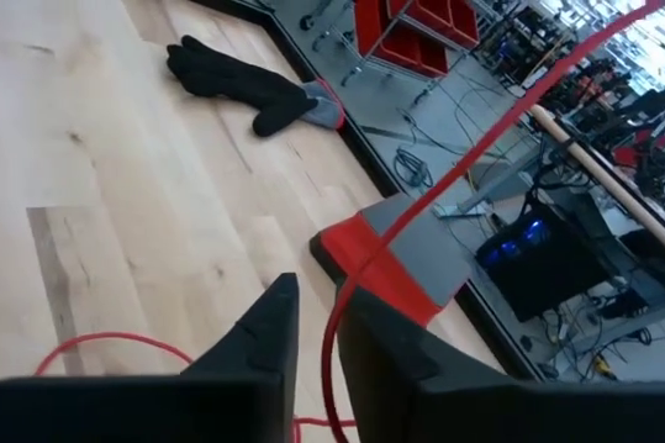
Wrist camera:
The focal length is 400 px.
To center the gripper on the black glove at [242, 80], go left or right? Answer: left
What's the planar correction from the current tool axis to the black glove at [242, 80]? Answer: left 0.052m; up 0.049m
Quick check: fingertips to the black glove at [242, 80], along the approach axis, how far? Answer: roughly 0.350m
